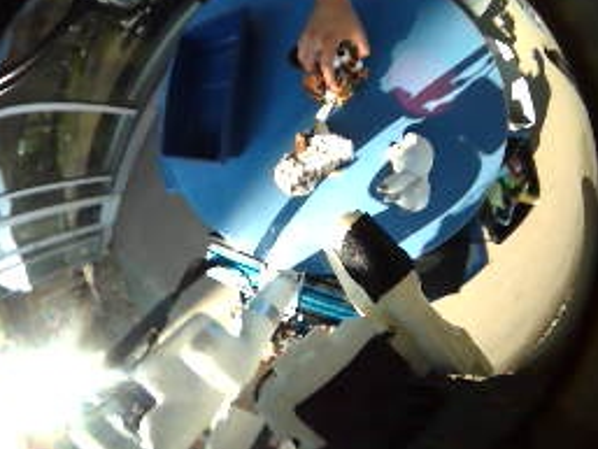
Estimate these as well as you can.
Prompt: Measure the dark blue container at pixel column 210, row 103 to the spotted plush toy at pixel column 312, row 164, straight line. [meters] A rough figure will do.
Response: Estimated: 0.36 meters.

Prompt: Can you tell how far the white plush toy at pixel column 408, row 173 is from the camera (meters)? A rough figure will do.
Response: Its depth is about 0.27 meters.

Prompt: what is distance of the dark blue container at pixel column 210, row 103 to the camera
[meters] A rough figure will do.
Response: Approximately 0.39 meters.

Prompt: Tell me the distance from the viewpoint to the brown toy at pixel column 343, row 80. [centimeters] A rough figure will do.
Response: 26 centimeters or so.

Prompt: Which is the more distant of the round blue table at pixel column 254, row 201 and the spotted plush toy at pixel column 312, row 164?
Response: The round blue table is deeper.

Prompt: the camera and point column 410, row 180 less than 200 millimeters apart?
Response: no

